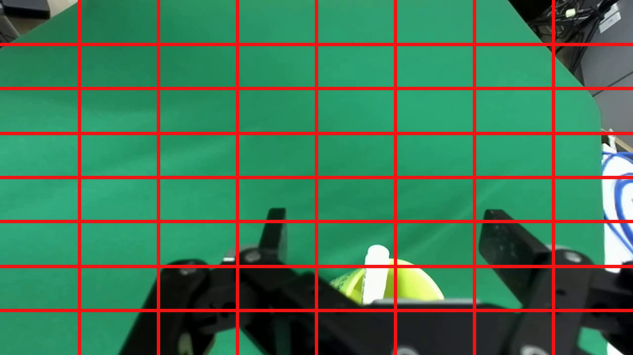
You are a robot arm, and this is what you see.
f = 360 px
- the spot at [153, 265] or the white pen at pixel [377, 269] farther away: the spot at [153, 265]
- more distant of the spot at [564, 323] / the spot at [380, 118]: the spot at [380, 118]
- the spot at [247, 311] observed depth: 0.116 m
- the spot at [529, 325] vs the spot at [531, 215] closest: the spot at [529, 325]
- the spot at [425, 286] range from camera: 0.268 m
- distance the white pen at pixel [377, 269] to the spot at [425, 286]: 0.057 m
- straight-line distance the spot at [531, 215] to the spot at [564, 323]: 0.467 m
